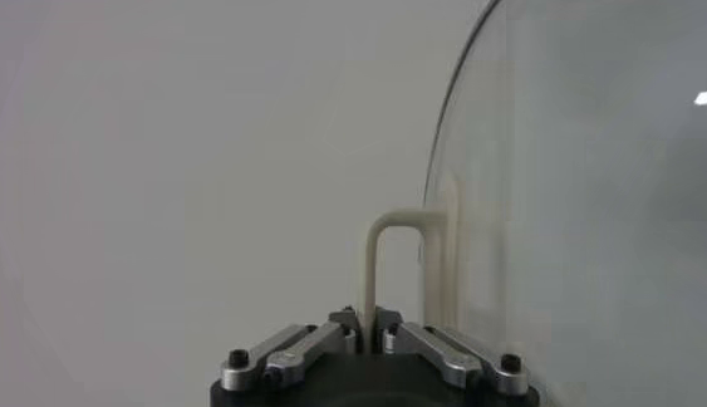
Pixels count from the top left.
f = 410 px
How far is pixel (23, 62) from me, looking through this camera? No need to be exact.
It's 55cm away.
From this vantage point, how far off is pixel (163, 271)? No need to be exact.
57cm from the camera.
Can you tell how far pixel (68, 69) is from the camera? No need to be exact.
55cm from the camera.
